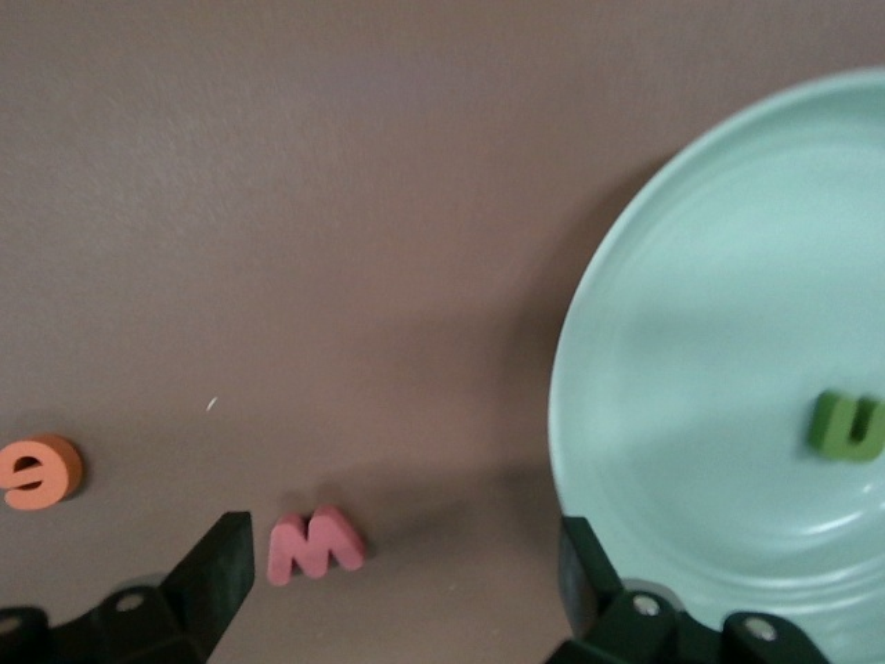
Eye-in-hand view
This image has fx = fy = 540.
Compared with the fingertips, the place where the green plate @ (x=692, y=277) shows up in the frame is higher.
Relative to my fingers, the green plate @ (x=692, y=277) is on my right.
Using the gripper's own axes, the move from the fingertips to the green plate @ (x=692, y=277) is 9.5 cm right, 7.7 cm up and 2.5 cm forward.
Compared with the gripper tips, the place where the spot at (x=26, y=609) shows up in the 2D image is lower.
